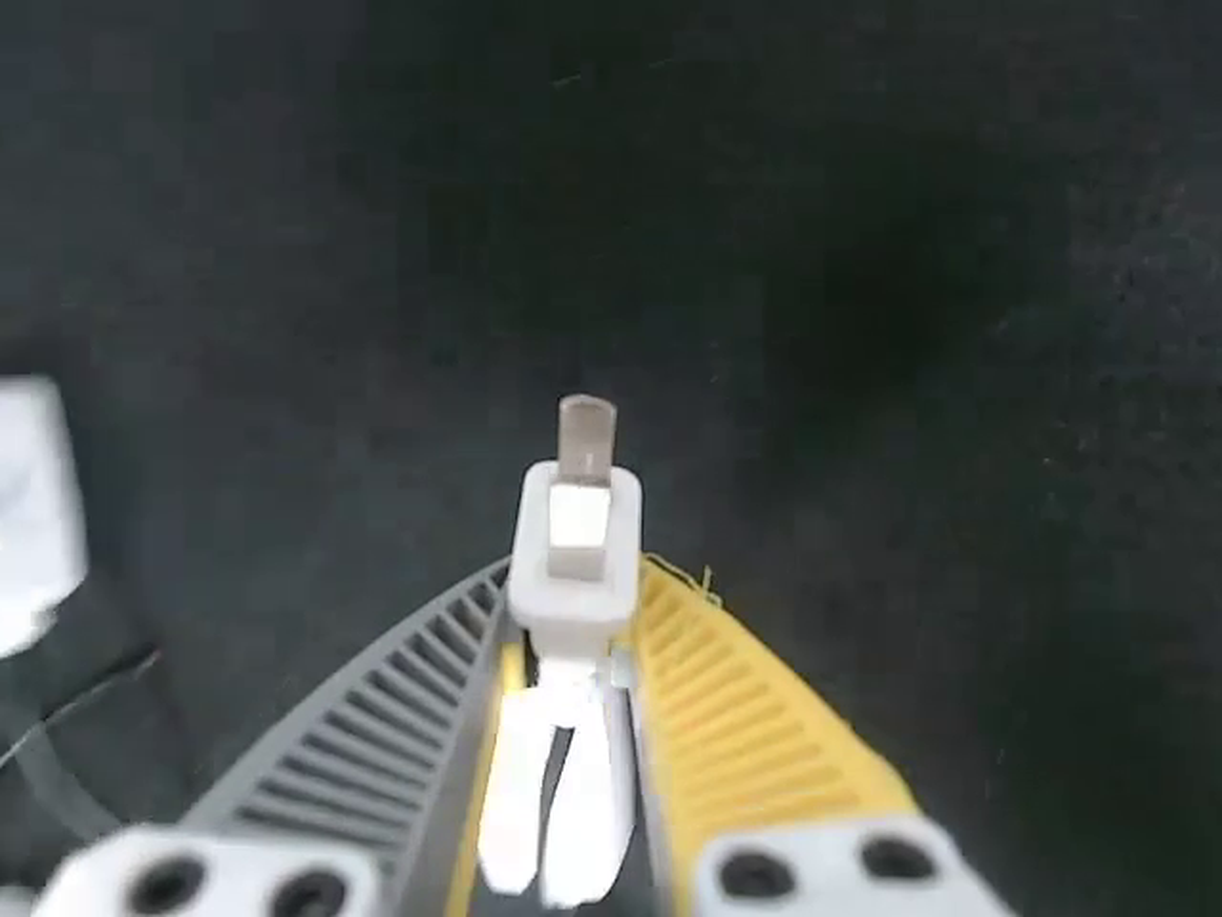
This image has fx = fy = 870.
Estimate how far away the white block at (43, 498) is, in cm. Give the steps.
Real size ≈ 6.6 cm
Edge pixels: (43, 377), (43, 633)
Apparent size = 633 - 377 = 256 px
Depth = focal length * real size / apparent size = 870 * 6.6 / 256 = 22.4 cm
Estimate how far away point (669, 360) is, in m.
0.17
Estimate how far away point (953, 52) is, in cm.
14.9
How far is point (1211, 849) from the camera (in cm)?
16.6
